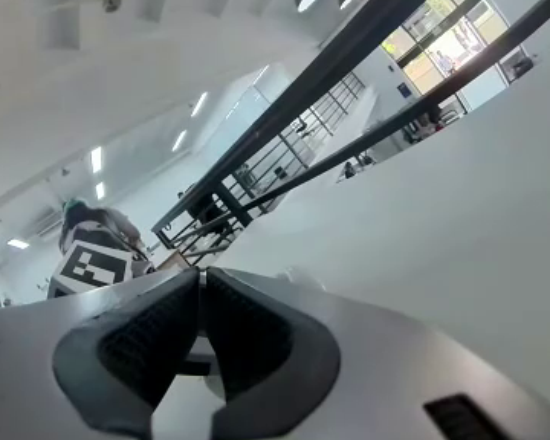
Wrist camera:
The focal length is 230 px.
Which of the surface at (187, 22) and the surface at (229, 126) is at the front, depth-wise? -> the surface at (187, 22)
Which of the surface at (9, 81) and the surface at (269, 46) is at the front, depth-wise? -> the surface at (9, 81)
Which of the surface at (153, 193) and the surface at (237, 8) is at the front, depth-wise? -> the surface at (237, 8)
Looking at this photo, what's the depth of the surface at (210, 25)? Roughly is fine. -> 343 cm
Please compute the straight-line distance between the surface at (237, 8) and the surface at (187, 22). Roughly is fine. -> 146 cm
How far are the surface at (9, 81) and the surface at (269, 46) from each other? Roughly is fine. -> 530 cm
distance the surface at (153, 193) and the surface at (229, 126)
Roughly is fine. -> 305 cm
